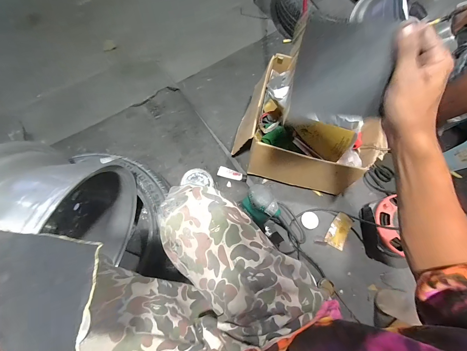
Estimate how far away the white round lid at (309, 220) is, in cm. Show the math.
Endpoints: (300, 220), (318, 220)
Real size ≈ 6.4 cm
Apparent size = 318 − 300 = 18 px
Focal length ≈ 220 px
Distance from the camera = focal length × real size ÷ apparent size = 220 × 6.4 ÷ 18 = 78.2 cm
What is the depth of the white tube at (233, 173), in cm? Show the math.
Endpoints: (218, 170), (246, 178)
Real size ≈ 11.1 cm
Apparent size = √((246 − 218)² + (178 − 170)²) = 29 px
Distance from the camera = focal length × real size ÷ apparent size = 220 × 11.1 ÷ 29 = 84.2 cm
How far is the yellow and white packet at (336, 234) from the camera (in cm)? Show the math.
Endpoints: (347, 215), (332, 246)
Real size ≈ 12.2 cm
Apparent size = √((347 − 332)² + (246 − 215)²) = 34 px
Distance from the camera = focal length × real size ÷ apparent size = 220 × 12.2 ÷ 34 = 78.9 cm
